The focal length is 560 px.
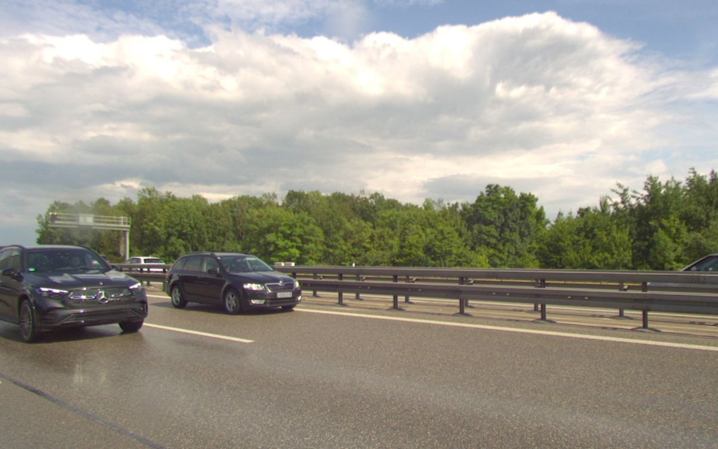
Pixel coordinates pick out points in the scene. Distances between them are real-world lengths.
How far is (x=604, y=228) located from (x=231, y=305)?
168 ft

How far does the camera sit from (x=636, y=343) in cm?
826

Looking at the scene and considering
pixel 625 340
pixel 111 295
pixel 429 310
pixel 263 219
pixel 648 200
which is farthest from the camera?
pixel 263 219

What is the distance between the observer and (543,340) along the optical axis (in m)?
8.71

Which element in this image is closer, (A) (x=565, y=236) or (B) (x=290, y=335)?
(B) (x=290, y=335)

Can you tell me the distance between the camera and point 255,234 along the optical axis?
68112 mm

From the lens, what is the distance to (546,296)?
35.5ft

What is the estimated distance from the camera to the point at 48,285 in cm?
996

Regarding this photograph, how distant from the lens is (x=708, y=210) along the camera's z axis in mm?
47620

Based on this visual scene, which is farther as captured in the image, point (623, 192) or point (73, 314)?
point (623, 192)

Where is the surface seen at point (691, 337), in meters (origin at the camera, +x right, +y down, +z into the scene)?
(5.51, 1.80, 8.90)

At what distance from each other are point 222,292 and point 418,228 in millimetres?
55385

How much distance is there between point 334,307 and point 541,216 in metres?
59.7

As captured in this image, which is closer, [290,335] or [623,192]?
[290,335]

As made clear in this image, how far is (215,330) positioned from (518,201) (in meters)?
63.4

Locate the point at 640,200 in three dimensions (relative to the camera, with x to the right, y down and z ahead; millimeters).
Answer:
(27037, -2206, 52300)

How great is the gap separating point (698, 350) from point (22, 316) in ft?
34.9

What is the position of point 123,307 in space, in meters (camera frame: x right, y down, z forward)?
(-4.32, 1.50, 10.44)

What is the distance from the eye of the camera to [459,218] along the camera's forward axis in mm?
70805

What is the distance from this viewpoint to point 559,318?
39.0 ft

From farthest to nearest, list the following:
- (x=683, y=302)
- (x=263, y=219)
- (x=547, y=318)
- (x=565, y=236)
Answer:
1. (x=263, y=219)
2. (x=565, y=236)
3. (x=547, y=318)
4. (x=683, y=302)

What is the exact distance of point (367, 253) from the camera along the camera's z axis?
7117 centimetres

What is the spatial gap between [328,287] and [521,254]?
4320 centimetres
